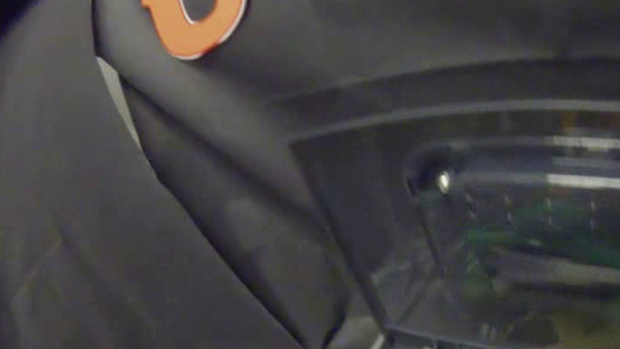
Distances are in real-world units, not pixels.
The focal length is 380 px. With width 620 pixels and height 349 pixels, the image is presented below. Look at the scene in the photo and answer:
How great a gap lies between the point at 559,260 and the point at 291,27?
21.90 inches

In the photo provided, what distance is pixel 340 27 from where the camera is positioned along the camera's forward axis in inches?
20.94

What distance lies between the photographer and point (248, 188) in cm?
89.9

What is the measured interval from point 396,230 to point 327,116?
439 millimetres

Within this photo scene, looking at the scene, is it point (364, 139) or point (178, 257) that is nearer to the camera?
point (364, 139)

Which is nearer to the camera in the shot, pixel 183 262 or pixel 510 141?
pixel 510 141

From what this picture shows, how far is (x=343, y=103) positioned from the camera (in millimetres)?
609

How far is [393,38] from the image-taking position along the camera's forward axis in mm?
495

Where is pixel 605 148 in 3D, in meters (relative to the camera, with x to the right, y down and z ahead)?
(0.121, -0.021, 0.129)

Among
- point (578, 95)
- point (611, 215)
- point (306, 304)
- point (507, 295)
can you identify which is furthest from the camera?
point (306, 304)

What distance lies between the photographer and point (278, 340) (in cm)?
102.1

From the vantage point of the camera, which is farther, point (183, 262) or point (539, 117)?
point (183, 262)

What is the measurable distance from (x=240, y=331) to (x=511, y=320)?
896 mm

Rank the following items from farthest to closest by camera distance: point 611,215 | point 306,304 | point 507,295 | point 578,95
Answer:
point 306,304, point 578,95, point 507,295, point 611,215

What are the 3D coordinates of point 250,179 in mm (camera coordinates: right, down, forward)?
(-137, 5, 873)

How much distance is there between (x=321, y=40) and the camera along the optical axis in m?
0.56

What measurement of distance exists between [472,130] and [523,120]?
0.03 meters

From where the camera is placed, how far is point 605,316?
0.16 m

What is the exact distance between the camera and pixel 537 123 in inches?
5.87

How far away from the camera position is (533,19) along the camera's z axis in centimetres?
36.8

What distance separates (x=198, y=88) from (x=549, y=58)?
25.85 inches

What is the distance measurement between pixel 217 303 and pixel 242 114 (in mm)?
529

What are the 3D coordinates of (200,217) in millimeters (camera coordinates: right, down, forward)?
(-277, 95, 911)
